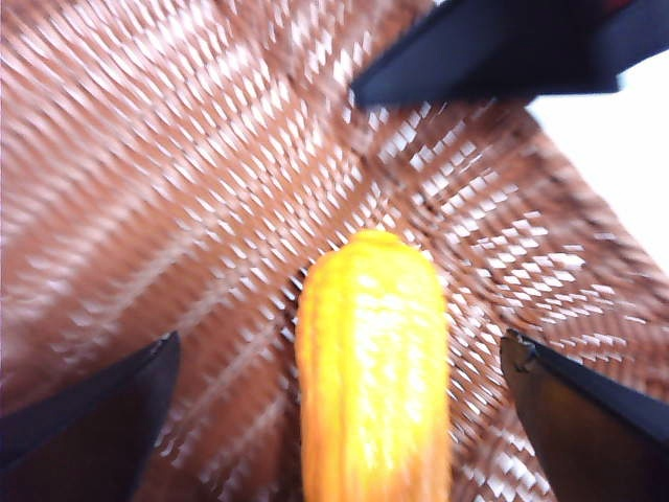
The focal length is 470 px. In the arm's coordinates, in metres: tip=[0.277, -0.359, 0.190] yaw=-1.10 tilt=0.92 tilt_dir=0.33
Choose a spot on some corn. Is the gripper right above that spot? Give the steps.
Corn: at (373, 366)
Where the gripper would land: (342, 347)
Gap right in the picture ≈ 0.007 m
Gap up in the picture ≈ -0.009 m
Picture right, in the arm's axes = (cos(yaw), sin(yaw)) = (cos(-1.10), sin(-1.10)) = (0.454, -0.891)
Picture up, in the arm's axes = (-sin(yaw), cos(yaw)) = (0.891, 0.454)
Move = gap right · picture right + gap up · picture up = 0.007 · (0.454, -0.891) + (-0.009) · (0.891, 0.454) = (-0.005, -0.010) m
New position = tip + move = (0.277, -0.359) + (-0.005, -0.010) = (0.272, -0.369) m
Distance to move = √((-0.005)² + (-0.010)²) = 0.011 m
Lined up (within 0.02 m)? 0.011 < 0.02, so yes
